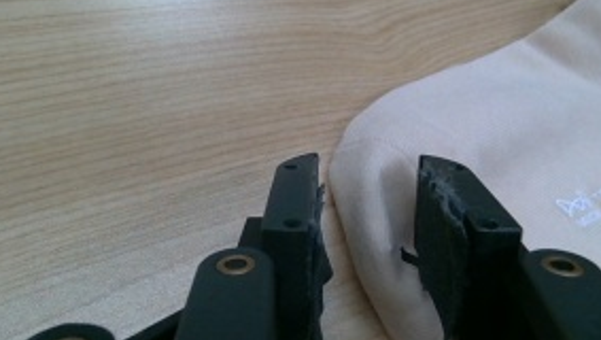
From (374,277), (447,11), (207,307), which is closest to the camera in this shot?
(207,307)

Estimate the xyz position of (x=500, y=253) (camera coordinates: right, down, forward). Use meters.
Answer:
(0.031, 0.013, 0.069)

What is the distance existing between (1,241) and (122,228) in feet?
0.079

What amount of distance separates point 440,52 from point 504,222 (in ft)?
0.319

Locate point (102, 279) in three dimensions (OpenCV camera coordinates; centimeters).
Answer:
(-4.2, 2.3, 9.9)

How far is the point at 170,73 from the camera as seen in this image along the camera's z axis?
5.09 inches

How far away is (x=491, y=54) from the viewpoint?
157mm

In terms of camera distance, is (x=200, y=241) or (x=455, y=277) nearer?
(x=455, y=277)

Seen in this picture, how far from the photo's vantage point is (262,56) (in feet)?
0.455

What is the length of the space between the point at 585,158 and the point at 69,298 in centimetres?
14.4

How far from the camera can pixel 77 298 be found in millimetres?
96

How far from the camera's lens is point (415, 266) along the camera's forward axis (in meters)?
0.093

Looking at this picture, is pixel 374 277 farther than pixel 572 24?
No

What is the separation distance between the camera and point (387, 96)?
13.7 cm

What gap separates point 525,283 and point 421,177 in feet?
0.106

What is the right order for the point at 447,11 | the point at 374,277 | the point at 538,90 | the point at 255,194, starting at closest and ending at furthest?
the point at 374,277
the point at 255,194
the point at 538,90
the point at 447,11

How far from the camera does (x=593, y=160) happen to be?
137mm

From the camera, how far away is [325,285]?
0.106 metres

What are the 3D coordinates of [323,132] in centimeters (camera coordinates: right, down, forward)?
(0.7, -1.0, 12.8)

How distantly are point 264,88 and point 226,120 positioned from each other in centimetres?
1.6

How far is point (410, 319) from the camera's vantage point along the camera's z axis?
94mm

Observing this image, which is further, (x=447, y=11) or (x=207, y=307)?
(x=447, y=11)
